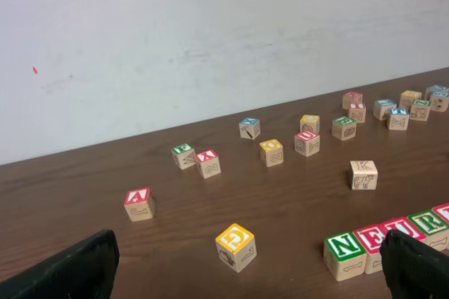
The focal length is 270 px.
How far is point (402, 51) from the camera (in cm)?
68.5
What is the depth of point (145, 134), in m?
0.600
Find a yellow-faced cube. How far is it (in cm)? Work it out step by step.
Location: (272, 154)
Endpoints: (268, 140), (275, 164)
Apparent size = sqrt((275 - 268)^2 + (164 - 140)^2) = 25 px
True size ≈ 4.0 cm
Distance = focal length * true size / apparent size = 270 * 4.0 / 25 = 43.2 cm
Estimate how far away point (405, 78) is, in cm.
70.9
